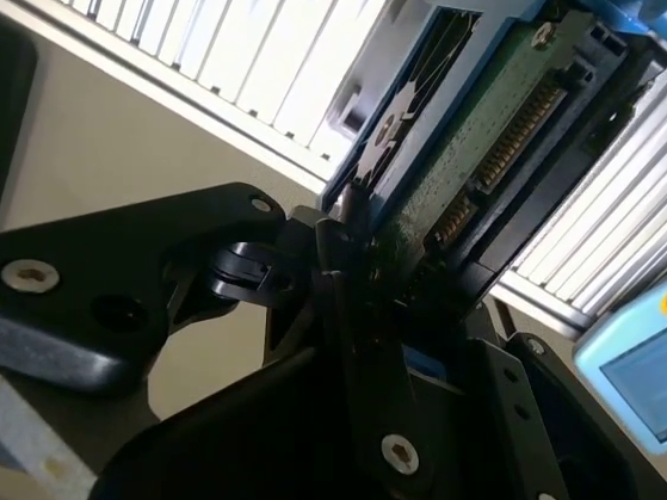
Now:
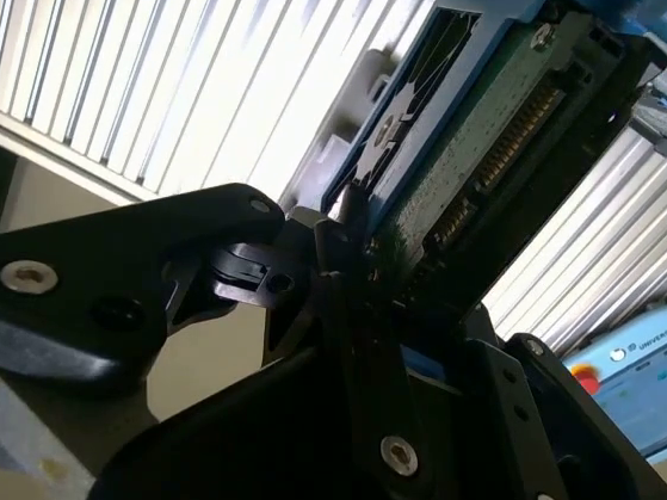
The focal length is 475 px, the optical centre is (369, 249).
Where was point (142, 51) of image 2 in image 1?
out of view
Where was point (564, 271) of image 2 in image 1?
[665, 175]
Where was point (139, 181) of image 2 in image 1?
[175, 67]
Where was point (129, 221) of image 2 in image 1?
on the gripper
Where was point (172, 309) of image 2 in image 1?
on the gripper
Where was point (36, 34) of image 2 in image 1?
out of view
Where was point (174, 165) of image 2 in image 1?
[217, 45]
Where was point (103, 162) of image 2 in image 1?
[133, 43]
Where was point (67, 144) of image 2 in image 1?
[92, 19]
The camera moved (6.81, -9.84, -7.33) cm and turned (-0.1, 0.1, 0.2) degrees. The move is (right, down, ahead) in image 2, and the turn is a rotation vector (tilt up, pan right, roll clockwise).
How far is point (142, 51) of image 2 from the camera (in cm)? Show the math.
In image 1: out of view, so can't triangulate
Depth by eye: about 45.7 cm
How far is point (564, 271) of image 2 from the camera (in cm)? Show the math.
In image 1: (665, 175)
Lens distortion: small
Without the rotation = (665, 175) rotated by (0.1, -0.1, -0.2) degrees = (664, 173)
Shift in x = 664 - 564 = 100 px
Pixels from centre = 664 - 369 = 295 px
Depth = (focal length * move right - pixels from centre * move ahead) / shift = (475 * 6.81 - 295 * (-7.33)) / 100 = (3234.75 - (-2162.35)) / 100 = 5397.1 / 100 = 54.0 cm
